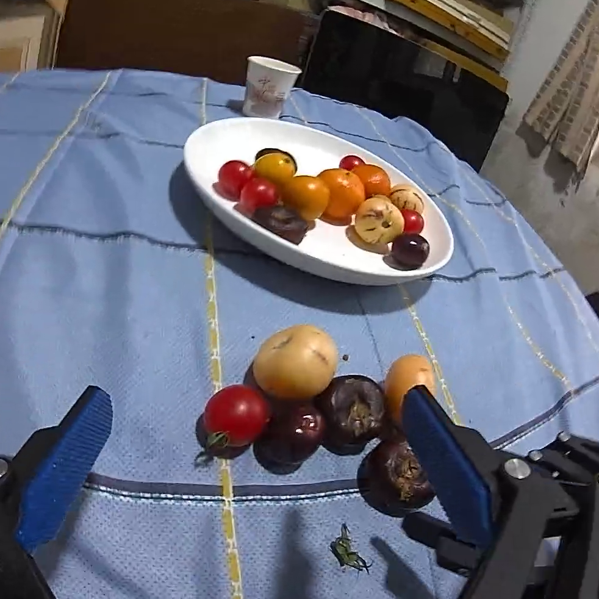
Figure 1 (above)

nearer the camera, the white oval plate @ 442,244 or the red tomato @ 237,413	the red tomato
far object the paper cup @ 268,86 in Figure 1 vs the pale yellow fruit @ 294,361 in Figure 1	the paper cup
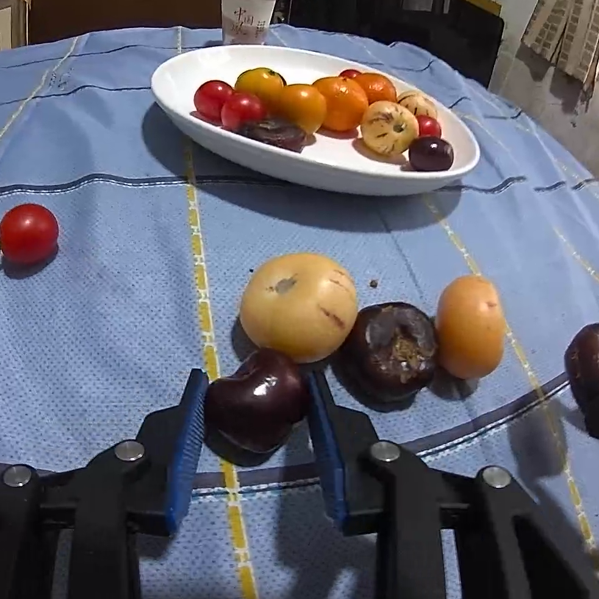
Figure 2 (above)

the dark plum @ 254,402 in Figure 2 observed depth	4.2 in
